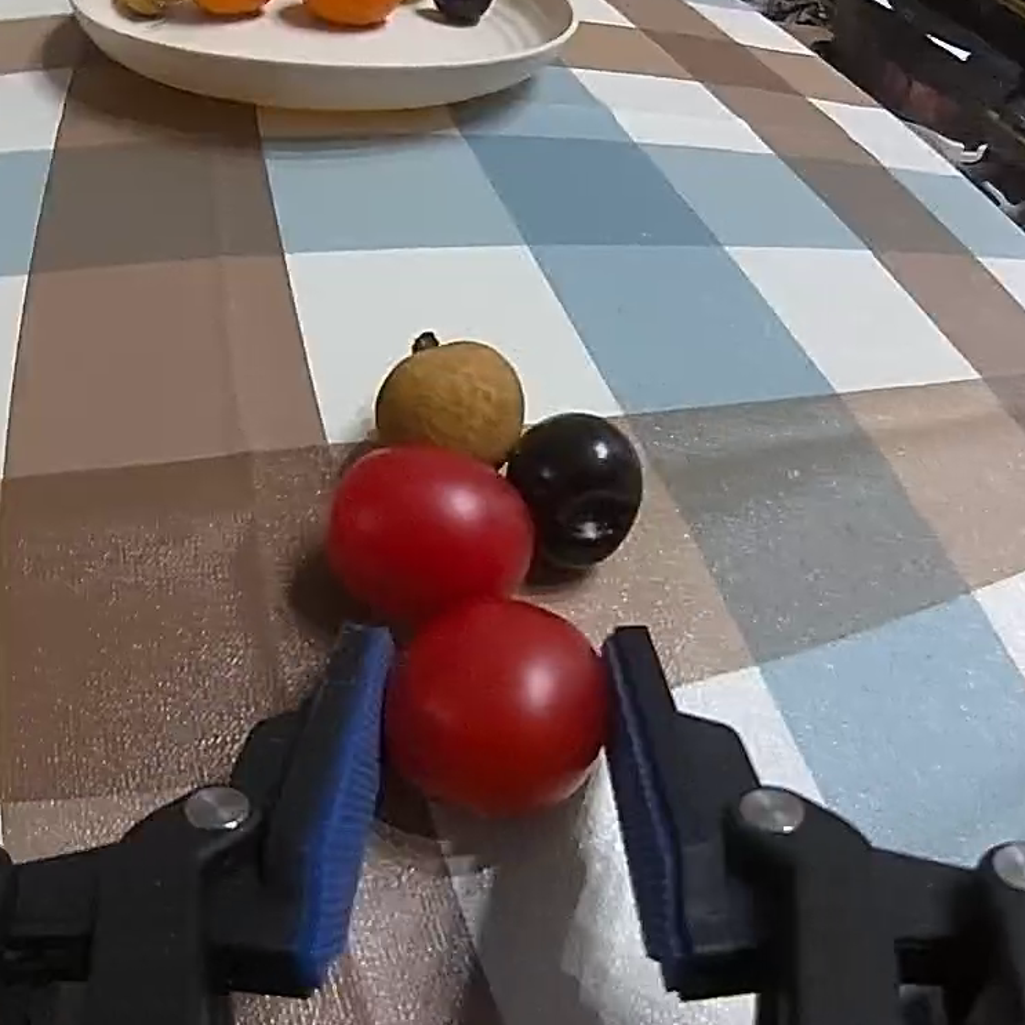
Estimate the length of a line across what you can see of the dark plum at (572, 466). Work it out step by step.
Actual span: about 2.7 cm
Edge pixels: (553, 417), (607, 557)
Span in the image = sqrt((607 - 553)^2 + (557 - 417)^2) = 150 px
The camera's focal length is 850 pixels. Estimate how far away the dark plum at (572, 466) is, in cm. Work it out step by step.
Distance = focal length * actual span / span in the image = 850 * 2.7 / 150 = 15.3 cm
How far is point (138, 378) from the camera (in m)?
0.168
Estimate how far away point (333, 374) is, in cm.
18.0
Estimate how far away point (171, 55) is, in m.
0.225
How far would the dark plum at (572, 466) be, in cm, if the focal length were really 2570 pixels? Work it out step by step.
Distance = focal length * actual span / span in the image = 2570 * 2.7 / 150 = 46.3 cm
